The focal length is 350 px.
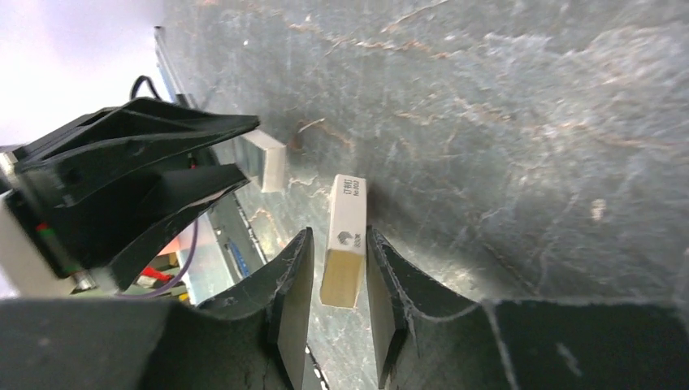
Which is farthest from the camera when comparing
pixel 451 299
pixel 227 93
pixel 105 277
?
pixel 227 93

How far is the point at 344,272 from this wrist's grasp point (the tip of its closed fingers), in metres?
0.022

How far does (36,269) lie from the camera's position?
0.532 ft

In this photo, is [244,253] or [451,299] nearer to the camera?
[451,299]

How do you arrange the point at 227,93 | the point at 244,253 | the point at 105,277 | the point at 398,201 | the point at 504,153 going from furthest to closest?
1. the point at 244,253
2. the point at 227,93
3. the point at 105,277
4. the point at 398,201
5. the point at 504,153

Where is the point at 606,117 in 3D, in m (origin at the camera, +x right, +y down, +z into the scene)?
(0.065, -0.019, 0.086)

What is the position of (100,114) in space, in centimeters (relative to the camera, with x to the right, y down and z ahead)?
(-14.1, -4.7, 20.3)

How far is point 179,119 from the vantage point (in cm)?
23.0

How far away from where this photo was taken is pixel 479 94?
11.4 cm

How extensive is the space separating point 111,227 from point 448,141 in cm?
18.2

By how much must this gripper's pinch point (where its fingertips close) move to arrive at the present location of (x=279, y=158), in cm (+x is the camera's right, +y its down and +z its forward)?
(-3.5, -3.9, 5.2)

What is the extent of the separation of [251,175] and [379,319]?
150 millimetres

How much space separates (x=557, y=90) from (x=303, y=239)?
0.297 feet

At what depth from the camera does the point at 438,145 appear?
132 millimetres

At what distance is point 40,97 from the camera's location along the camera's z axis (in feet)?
2.030

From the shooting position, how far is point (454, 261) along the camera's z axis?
13.5 centimetres

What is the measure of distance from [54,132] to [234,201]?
20.1 cm

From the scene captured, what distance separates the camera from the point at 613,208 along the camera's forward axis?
8.8cm

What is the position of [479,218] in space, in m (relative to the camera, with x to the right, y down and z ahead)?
(0.048, 0.008, 0.122)

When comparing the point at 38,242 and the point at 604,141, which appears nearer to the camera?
the point at 604,141

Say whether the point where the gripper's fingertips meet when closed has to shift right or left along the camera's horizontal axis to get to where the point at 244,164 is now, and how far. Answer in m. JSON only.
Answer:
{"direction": "left", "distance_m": 0.061}

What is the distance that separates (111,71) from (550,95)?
2.512 feet

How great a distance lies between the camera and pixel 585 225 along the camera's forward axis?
9.4cm

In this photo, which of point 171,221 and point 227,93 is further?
point 227,93

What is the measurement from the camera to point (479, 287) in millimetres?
127

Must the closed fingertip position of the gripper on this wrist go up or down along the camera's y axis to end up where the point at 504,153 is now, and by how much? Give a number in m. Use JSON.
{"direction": "up", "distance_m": 0.030}

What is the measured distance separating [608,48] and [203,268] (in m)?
0.609
